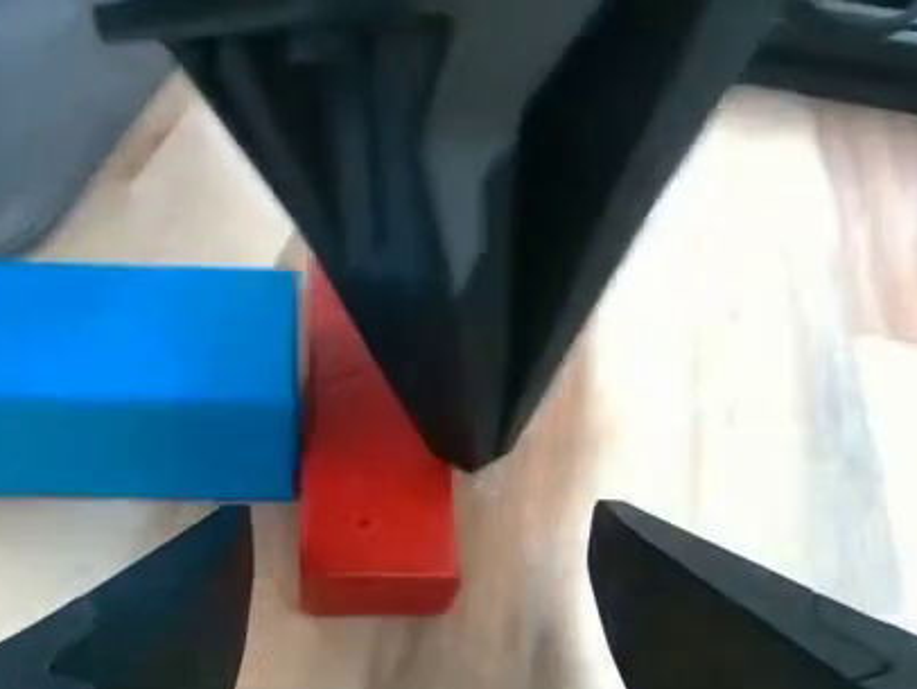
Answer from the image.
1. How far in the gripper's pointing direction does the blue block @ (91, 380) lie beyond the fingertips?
8mm.
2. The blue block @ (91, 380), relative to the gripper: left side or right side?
Left.
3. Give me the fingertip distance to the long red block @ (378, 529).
8mm.
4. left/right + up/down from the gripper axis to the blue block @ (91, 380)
50mm left, 21mm up.
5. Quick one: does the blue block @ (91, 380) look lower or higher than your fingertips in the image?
Higher.
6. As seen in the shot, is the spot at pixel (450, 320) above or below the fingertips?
Above.
